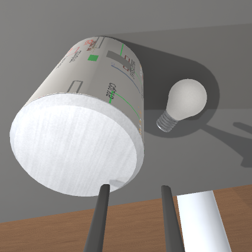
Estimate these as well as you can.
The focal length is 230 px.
distance from camera to the bulb at (182, 103) - 0.19m
distance from camera to pixel (213, 145) - 0.26m
extra camera distance pixel (118, 6) compared to pixel (125, 132) - 0.07m
the can at (84, 121) camera distance - 0.11m
measured depth of pixel (31, 216) - 0.35m
lens-to-pixel (49, 58) distance - 0.21m
pixel (27, 114) depth - 0.11m
depth reading for pixel (138, 140) - 0.12m
